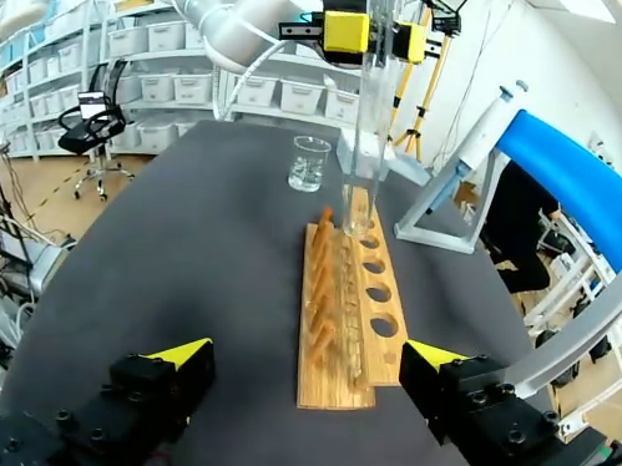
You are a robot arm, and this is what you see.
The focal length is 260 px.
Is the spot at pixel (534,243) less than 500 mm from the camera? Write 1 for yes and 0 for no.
0
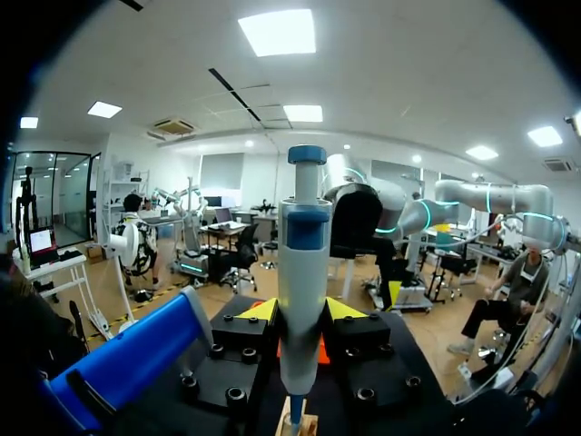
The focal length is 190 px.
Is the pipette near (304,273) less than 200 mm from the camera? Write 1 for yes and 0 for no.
1
